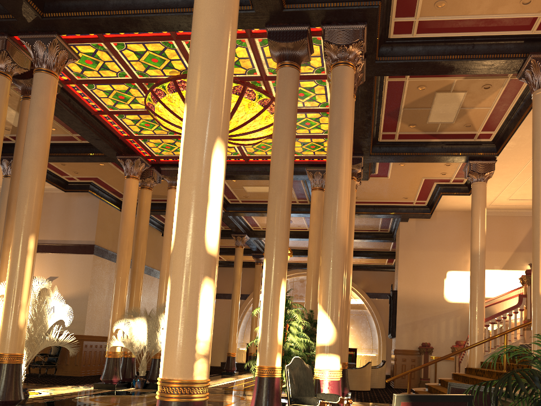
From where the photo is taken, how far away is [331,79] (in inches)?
303

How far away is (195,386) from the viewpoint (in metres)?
3.28

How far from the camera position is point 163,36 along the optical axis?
8809 millimetres

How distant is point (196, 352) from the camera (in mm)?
3347

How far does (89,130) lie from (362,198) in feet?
27.7

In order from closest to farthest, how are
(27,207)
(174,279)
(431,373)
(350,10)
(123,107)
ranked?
(174,279), (350,10), (27,207), (123,107), (431,373)

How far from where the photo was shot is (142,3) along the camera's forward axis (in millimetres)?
7910

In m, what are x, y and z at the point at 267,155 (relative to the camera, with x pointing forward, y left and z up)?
(13.34, 0.07, 1.20)

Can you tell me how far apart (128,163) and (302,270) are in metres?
17.1

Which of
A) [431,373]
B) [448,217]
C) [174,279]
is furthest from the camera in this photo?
[448,217]

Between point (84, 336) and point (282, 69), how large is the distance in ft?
39.3

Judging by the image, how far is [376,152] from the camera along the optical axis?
12.1 m

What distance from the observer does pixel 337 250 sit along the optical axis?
22.3 feet

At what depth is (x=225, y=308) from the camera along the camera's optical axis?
2908 cm

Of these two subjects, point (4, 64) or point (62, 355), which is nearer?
point (4, 64)

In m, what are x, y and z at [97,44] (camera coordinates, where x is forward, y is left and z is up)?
(9.22, 2.96, 2.63)

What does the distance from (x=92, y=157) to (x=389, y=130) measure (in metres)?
7.64

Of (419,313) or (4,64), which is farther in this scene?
(419,313)

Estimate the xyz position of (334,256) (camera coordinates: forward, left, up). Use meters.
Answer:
(6.78, -0.90, -0.74)

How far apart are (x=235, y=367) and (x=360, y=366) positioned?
10042 millimetres

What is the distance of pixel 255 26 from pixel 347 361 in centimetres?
724

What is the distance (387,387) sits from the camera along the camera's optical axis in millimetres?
16002
